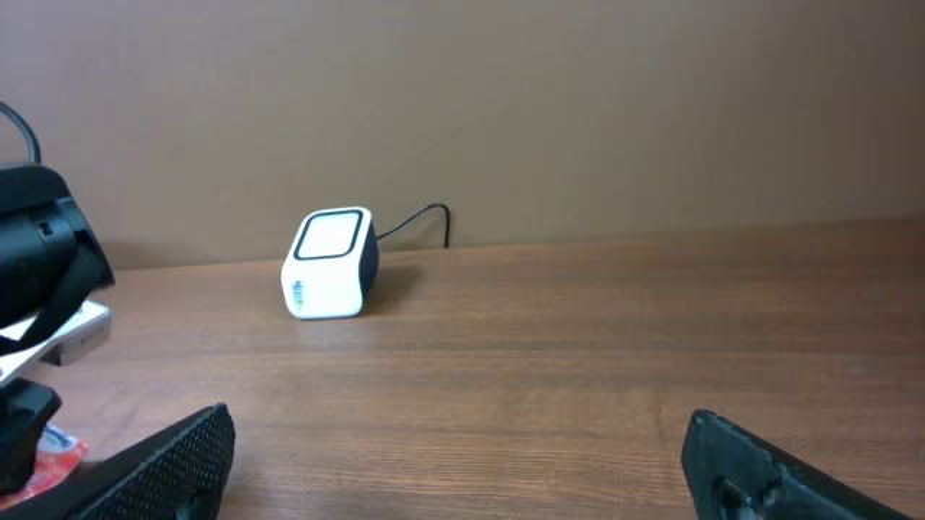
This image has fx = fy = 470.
The physical width of the white barcode scanner comes out to 4.1 inches.
